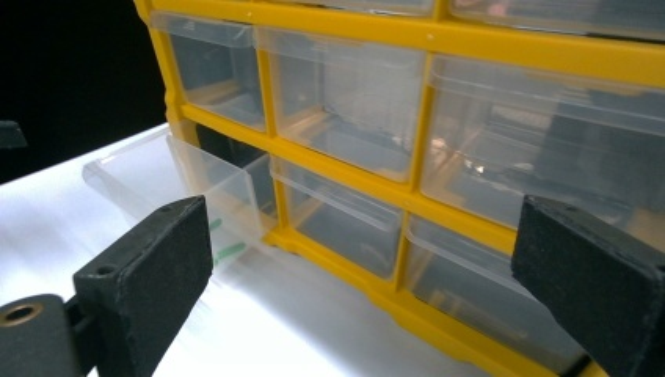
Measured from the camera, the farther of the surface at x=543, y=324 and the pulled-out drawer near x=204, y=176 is the pulled-out drawer near x=204, y=176.
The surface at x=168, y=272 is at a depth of 7.3 centimeters.
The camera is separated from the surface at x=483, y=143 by 17.0 centimeters.
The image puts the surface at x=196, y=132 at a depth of 35.0 centimeters.
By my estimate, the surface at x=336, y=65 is 19.3 centimeters from the camera.
